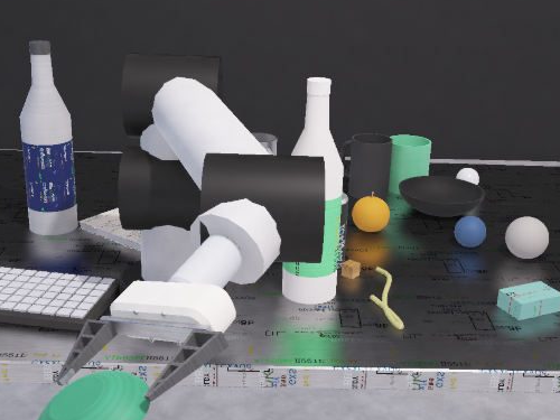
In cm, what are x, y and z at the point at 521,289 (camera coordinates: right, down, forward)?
(33.3, 11.0, 107.6)

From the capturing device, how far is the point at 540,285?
1.09 m

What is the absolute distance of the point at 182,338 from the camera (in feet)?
2.16

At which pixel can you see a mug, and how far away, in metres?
(369,165), 1.452 metres

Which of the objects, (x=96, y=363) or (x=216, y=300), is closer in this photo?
(x=216, y=300)

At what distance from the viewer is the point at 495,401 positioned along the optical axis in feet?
6.82

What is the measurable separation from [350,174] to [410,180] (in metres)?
0.12

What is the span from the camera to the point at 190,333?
0.64 metres

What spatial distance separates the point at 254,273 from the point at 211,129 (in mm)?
194

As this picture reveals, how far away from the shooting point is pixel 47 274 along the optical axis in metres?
1.10

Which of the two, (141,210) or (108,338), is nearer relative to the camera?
(108,338)

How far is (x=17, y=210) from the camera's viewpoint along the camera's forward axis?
1.37 m

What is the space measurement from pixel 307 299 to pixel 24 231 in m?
0.51

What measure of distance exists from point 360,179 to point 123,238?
46.7 centimetres

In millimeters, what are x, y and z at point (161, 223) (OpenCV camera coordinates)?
(-149, 17, 996)

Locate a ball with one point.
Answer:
(469, 231)

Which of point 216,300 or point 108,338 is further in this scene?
point 108,338

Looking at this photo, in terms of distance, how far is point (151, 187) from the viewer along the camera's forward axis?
97.3 cm

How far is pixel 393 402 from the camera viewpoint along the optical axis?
6.768 ft
